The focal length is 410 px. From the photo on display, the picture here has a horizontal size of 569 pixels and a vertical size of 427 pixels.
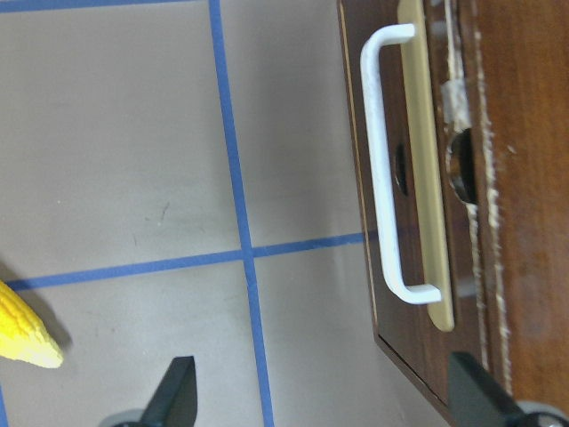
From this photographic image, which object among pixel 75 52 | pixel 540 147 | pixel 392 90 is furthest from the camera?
pixel 75 52

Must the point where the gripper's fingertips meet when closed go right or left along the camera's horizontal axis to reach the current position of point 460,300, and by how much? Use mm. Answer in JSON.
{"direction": "right", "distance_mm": 88}

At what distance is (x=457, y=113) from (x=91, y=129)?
30.9 centimetres

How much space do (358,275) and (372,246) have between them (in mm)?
40

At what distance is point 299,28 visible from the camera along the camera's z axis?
15.34 inches

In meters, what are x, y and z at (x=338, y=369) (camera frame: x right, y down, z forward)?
(0.052, 0.157, 0.420)

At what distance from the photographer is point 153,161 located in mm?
380

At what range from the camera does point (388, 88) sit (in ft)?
0.928

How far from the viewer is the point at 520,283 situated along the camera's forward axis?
0.670 ft

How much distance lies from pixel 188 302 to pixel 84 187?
5.59 inches

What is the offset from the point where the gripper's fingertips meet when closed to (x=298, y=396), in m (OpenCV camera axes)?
(-0.001, 0.125, 0.256)

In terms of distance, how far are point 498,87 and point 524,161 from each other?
0.125ft

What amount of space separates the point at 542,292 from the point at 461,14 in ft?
0.470

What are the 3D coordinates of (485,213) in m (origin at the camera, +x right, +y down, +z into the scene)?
(0.099, -0.001, 0.205)

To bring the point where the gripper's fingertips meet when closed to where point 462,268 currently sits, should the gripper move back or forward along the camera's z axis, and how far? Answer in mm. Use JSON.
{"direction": "forward", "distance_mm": 71}

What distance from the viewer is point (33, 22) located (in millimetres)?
358

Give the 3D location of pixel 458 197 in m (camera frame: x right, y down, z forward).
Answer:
(0.094, -0.010, 0.226)

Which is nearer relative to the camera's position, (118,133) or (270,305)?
(118,133)

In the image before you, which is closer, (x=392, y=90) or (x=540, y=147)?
(x=540, y=147)

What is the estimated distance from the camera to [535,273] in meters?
0.205

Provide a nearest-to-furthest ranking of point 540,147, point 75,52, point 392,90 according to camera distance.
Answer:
1. point 540,147
2. point 392,90
3. point 75,52

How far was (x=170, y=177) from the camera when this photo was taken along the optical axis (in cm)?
38.3

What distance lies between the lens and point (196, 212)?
38.9 cm

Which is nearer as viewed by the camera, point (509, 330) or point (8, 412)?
point (509, 330)

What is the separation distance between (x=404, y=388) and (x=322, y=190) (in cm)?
22.5

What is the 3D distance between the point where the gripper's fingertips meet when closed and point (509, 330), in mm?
108

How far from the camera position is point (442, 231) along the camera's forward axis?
0.794 ft
